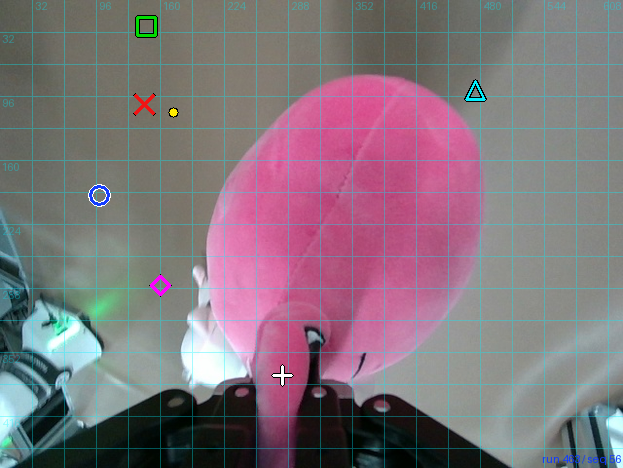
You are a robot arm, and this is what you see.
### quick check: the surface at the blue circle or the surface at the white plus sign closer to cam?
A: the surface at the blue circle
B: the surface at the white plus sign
B

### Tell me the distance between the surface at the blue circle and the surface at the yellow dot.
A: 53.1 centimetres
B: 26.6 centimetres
B

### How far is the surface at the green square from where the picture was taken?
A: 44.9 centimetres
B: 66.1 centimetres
A

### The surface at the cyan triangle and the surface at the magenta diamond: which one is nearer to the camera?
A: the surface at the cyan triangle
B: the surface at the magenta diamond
A

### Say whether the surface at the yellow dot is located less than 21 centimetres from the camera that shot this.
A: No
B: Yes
A

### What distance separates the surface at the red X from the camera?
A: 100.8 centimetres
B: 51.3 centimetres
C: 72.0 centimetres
B

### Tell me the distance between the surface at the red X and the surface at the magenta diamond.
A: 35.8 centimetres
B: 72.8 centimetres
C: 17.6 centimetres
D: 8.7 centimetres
A

